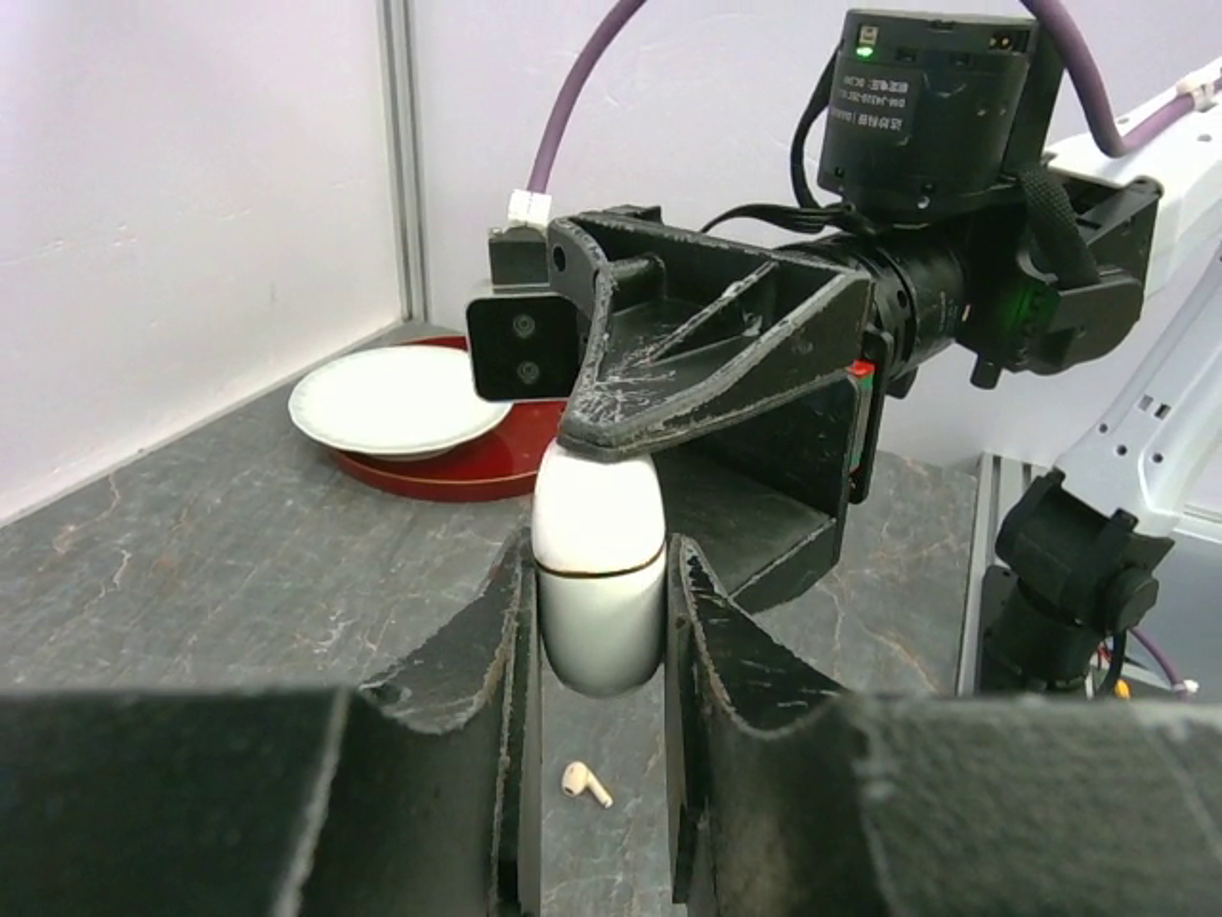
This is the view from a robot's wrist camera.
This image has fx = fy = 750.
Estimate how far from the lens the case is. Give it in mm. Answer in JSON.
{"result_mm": 118}
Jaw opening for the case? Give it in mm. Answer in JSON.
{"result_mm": 21}
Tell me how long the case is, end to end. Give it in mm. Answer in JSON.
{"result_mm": 38}
